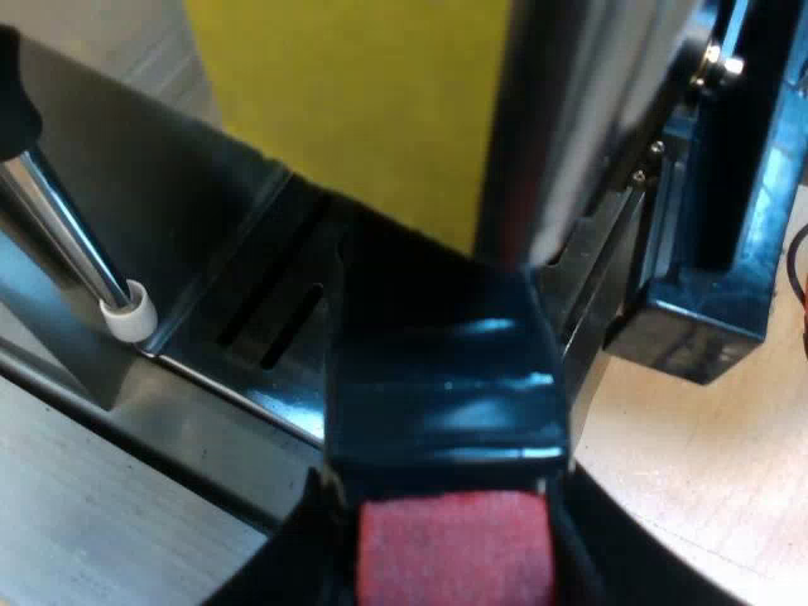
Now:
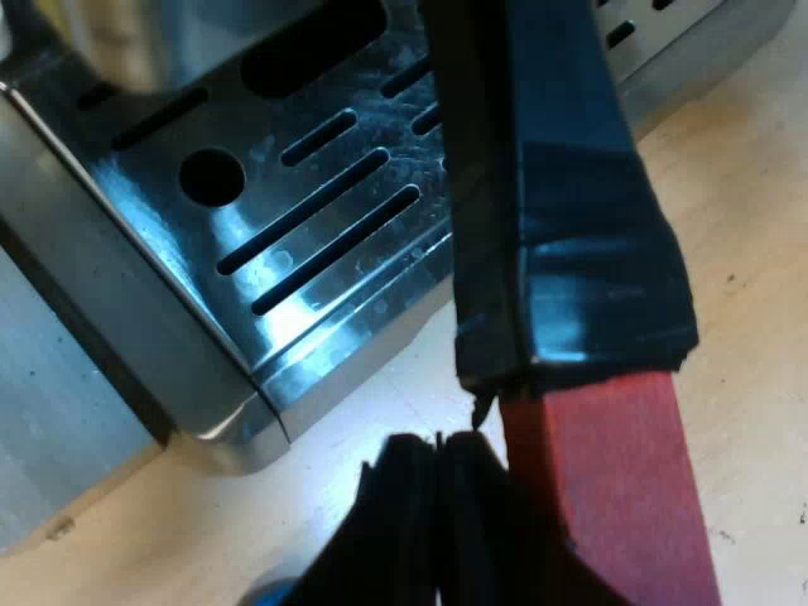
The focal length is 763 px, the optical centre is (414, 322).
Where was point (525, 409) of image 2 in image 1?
on the gripper
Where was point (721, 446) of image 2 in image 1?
out of view
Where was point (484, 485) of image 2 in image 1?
on the gripper
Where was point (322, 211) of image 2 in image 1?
hidden
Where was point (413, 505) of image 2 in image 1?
on the gripper
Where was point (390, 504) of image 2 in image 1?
on the gripper
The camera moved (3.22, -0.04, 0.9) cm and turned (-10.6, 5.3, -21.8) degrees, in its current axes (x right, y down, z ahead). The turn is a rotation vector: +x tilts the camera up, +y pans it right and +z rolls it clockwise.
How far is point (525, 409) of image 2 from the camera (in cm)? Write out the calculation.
Same point in image 1: it moves with the camera, so can't triangulate
Depth by eye ~ 8.8 cm
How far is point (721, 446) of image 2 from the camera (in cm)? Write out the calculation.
Same point in image 1: out of view, so can't triangulate
Depth by eye ~ 31.5 cm
